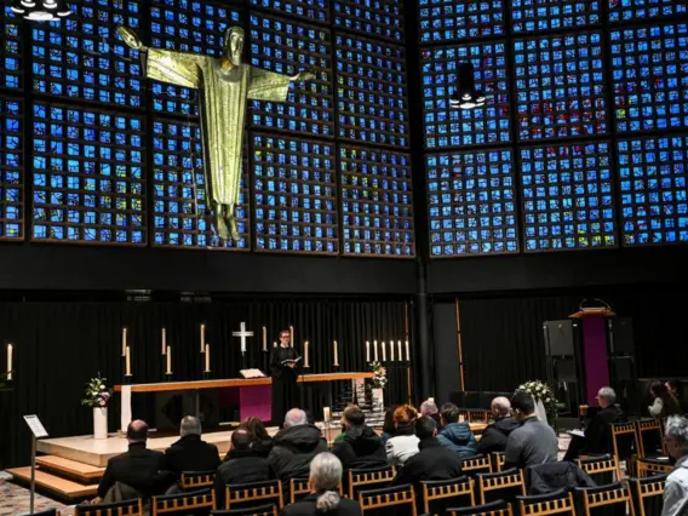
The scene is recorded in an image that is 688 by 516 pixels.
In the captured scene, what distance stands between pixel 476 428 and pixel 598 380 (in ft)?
7.71

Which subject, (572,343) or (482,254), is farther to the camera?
(482,254)

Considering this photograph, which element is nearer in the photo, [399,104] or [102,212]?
[102,212]

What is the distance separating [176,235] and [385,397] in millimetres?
5861

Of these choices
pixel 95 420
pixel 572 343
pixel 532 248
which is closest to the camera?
pixel 95 420

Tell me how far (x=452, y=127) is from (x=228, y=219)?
626 cm

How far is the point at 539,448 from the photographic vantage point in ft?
22.2

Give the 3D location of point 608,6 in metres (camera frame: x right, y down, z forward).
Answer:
(5.86, -5.56, 17.38)

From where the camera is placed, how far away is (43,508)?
31.2ft

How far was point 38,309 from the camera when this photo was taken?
13430mm

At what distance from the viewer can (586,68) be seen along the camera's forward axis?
17398 mm

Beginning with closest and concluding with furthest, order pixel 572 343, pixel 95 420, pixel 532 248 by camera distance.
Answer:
1. pixel 95 420
2. pixel 572 343
3. pixel 532 248

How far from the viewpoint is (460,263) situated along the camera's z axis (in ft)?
57.5

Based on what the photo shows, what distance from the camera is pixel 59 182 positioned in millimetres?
13453

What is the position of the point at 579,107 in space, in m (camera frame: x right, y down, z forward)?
(5.21, -3.34, 17.38)

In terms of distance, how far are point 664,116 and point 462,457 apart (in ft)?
39.7

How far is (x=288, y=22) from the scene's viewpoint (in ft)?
53.9

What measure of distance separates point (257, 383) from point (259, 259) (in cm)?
329

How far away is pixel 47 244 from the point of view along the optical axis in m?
13.2

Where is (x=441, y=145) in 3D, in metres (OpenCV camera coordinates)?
(2.23, -2.56, 17.95)

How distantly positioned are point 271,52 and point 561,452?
31.5ft

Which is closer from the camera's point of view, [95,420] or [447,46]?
[95,420]

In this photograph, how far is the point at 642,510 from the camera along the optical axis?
5.54m
